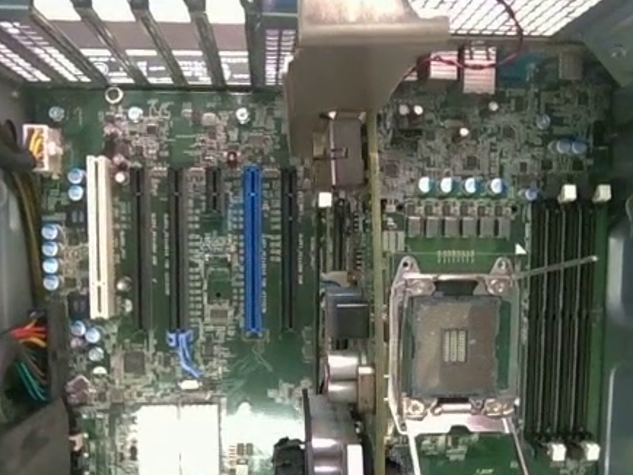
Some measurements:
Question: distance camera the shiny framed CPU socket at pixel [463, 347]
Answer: Somewhere near 13.0 inches.

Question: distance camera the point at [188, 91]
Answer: Somewhere near 12.6 inches.

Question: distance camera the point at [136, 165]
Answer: Somewhere near 12.4 inches.

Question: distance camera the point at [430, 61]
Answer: Somewhere near 11.9 inches.

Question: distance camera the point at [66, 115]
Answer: Somewhere near 12.4 inches.

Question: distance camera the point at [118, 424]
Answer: Somewhere near 12.3 inches.

